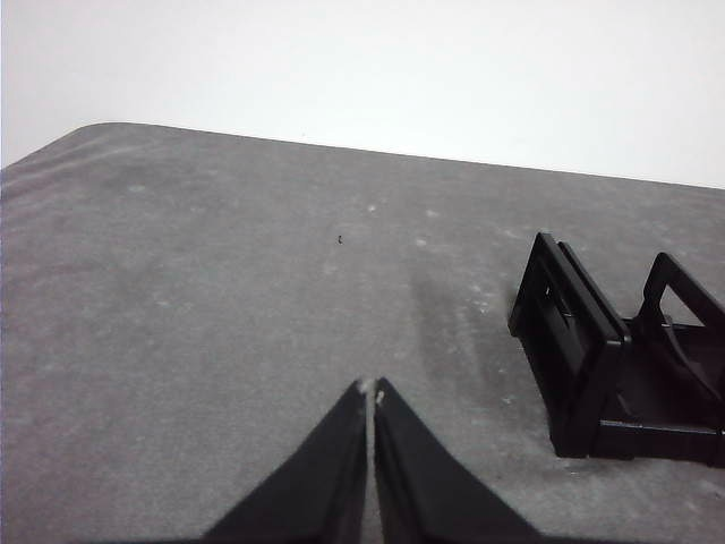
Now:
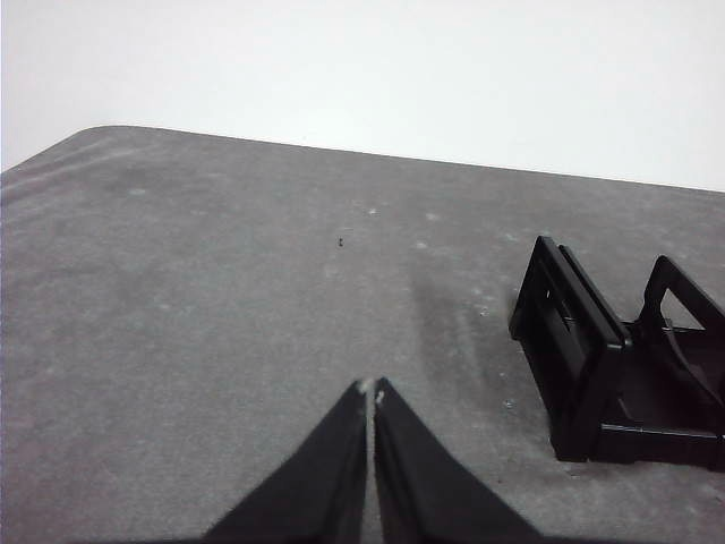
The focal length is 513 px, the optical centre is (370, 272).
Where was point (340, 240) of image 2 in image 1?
[339, 237]
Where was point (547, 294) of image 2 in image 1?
[547, 290]
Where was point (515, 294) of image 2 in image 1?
[515, 291]
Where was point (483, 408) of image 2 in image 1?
[482, 405]
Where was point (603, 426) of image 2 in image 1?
[602, 422]
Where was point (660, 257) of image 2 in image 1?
[660, 254]
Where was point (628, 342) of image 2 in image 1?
[627, 339]
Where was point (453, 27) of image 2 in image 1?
[453, 24]
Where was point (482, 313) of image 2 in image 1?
[481, 310]
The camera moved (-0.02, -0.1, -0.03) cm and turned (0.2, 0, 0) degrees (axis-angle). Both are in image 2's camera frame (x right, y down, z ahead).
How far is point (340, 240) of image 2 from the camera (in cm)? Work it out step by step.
In image 1: (339, 237)
Lens distortion: small
Without the rotation = (339, 237) rotated by (-0.2, 0, 0) degrees = (339, 239)
Disparity in x = 339 − 340 = -1 px, too small to triangulate
Depth ≈ 47.8 cm
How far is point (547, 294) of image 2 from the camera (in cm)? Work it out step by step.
In image 1: (547, 290)
Lens distortion: small
Without the rotation = (547, 290) rotated by (-0.2, 0, 0) degrees = (547, 292)
Disparity in y = 292 − 294 = -2 px, too small to triangulate
Depth ≈ 32.8 cm
